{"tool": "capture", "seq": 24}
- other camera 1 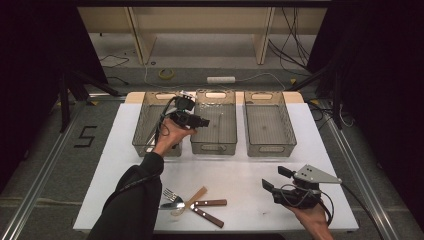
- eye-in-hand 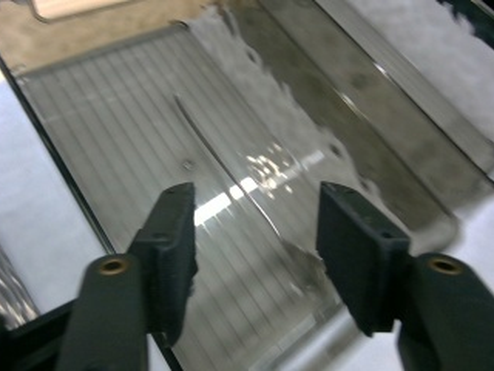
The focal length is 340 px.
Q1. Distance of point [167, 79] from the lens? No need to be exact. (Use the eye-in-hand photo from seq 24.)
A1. Depth: 0.26m.

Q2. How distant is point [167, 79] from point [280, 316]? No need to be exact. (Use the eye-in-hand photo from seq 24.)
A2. It comes to 0.19m.

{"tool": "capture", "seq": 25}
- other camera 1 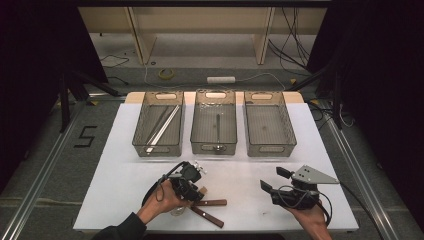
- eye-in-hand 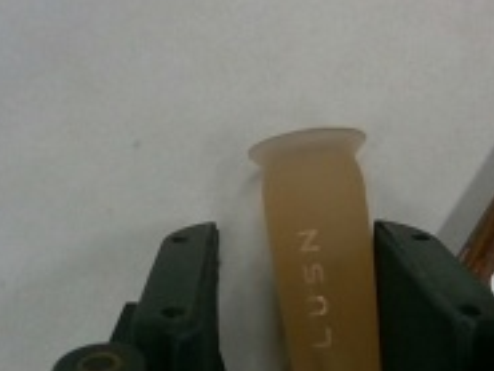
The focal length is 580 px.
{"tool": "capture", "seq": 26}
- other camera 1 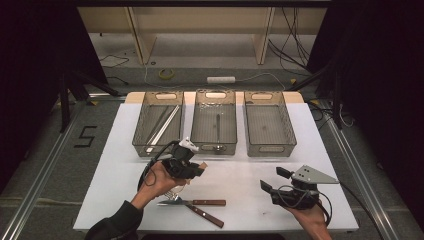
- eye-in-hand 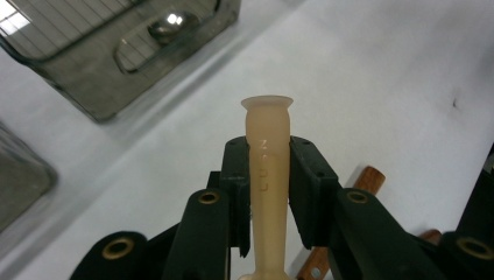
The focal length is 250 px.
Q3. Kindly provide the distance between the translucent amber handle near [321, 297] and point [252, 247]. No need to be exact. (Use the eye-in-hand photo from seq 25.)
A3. I'd say 0.02m.

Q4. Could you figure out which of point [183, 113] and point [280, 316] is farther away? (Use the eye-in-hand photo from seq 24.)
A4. Point [183, 113] is more distant.

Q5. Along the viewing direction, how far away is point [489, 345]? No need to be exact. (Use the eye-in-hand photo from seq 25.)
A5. 0.07m.

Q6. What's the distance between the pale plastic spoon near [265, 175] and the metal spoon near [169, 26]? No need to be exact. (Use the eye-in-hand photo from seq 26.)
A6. Somewhere around 0.12m.

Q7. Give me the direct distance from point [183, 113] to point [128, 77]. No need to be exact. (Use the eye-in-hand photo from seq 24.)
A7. About 0.05m apart.

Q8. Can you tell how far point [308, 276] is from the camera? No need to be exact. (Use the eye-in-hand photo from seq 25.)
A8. 0.09m from the camera.

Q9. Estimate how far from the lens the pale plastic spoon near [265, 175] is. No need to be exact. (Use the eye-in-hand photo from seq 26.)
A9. Around 0.08m.

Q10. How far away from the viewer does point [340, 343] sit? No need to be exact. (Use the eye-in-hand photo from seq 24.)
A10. Looks like 0.21m.

